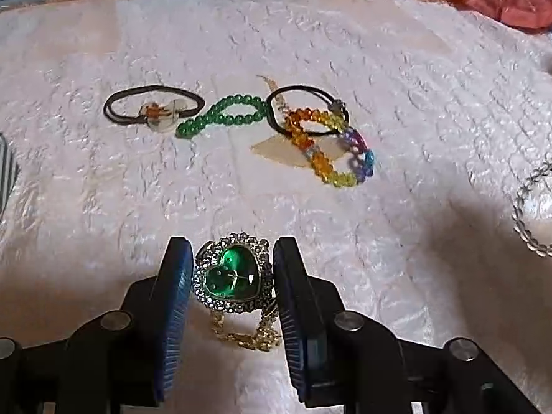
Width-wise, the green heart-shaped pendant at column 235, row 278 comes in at 1.6 centimetres.
